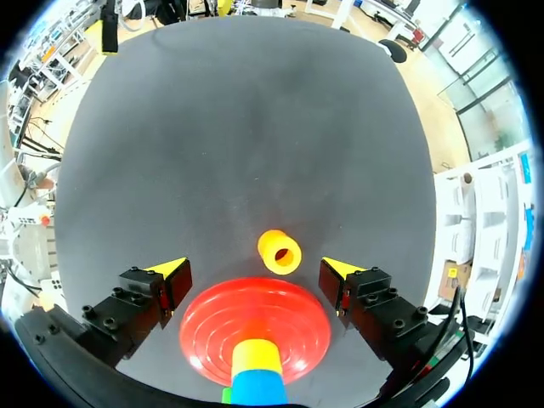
(1) Could you check if the spot at (273,258) is closer to the camera than 0.07 m? Yes or no?
Solution: No
(2) Compute the depth of the spot at (133,196) in camera coordinates.
Solution: About 0.171 m
(3) What's the as-the-crow-flies distance from the spot at (340,154) to the spot at (247,251)?
Solution: About 0.143 m
(4) Let me know the depth of the spot at (229,167).
Solution: About 0.178 m
(5) Not the pixel distance, the real one: how far is the spot at (403,206) from the spot at (133,196)?
Solution: About 0.331 m
(6) Estimate the real-world distance between the spot at (290,167) and the spot at (229,167).
Solution: About 0.061 m
(7) How far away does the spot at (290,167) sit from the point where this was shot?
Solution: About 0.180 m
(8) What's the distance from my viewpoint to the spot at (403,206)?
Solution: About 0.179 m
